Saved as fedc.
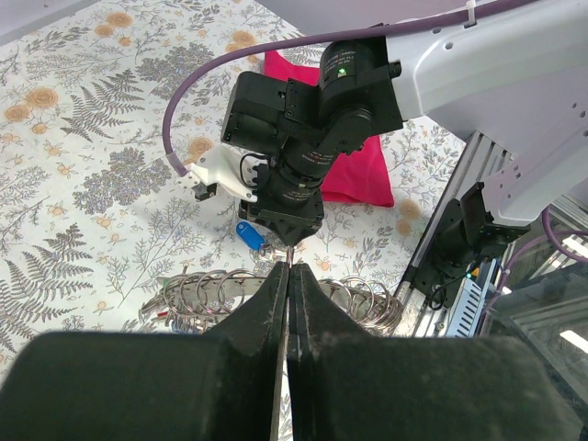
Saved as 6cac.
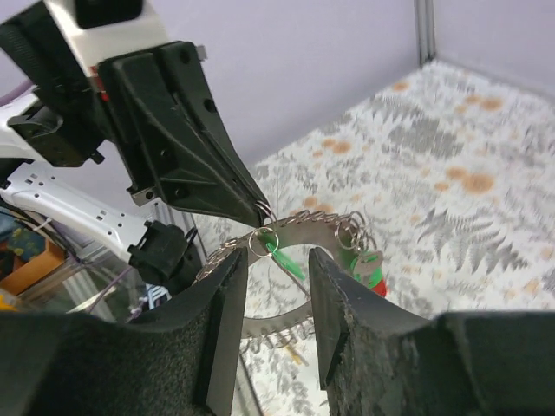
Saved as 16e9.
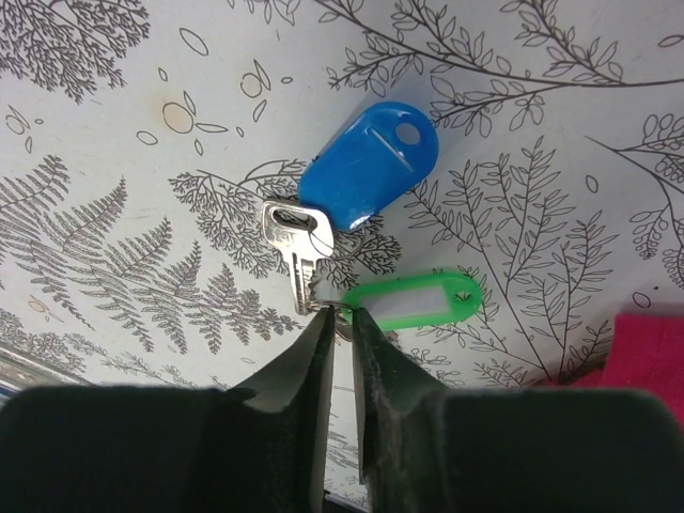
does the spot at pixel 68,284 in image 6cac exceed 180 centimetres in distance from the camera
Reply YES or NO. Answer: NO
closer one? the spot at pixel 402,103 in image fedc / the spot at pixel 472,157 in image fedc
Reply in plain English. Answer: That would be the spot at pixel 402,103 in image fedc.
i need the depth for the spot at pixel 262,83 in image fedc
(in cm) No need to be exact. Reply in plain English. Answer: 31 centimetres, roughly.
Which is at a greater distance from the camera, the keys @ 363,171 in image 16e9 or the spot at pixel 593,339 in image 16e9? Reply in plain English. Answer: Farther: the spot at pixel 593,339 in image 16e9
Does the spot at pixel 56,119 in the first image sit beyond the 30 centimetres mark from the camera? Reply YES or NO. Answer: YES
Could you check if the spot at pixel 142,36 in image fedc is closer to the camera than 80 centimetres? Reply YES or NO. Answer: YES
